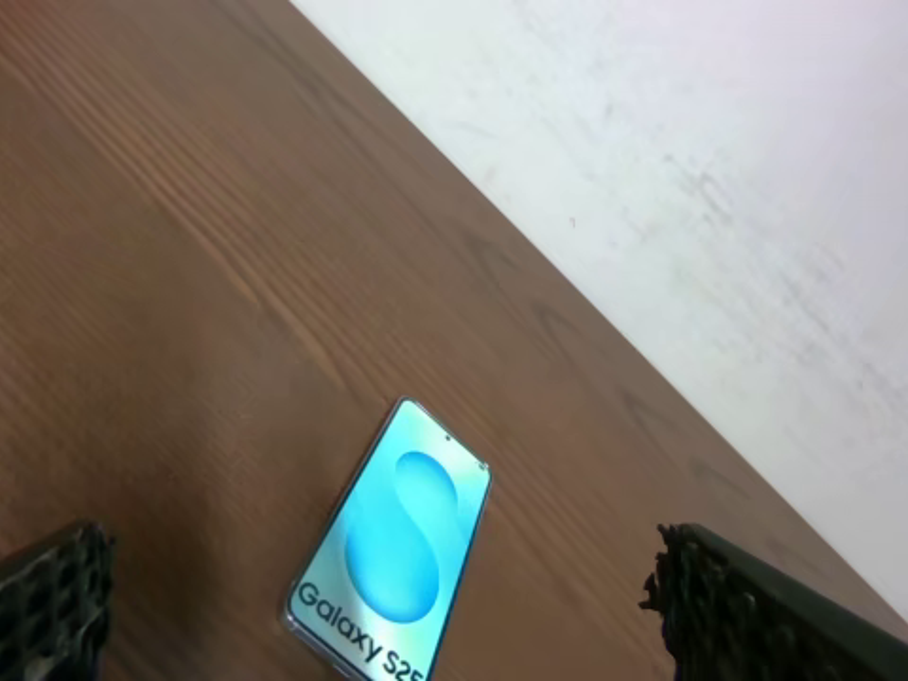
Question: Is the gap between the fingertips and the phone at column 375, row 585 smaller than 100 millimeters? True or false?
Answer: False

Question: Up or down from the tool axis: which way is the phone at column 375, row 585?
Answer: Down

